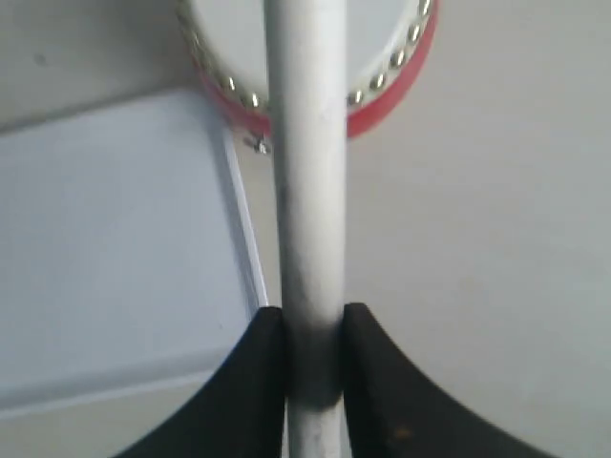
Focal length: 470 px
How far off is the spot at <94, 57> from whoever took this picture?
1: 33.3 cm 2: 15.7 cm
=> 1
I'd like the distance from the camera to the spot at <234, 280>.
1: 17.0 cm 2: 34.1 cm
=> 2
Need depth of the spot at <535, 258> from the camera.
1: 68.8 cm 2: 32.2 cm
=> 2
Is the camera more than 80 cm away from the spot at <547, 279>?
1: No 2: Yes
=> 1
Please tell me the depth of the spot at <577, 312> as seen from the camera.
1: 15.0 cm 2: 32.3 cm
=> 2
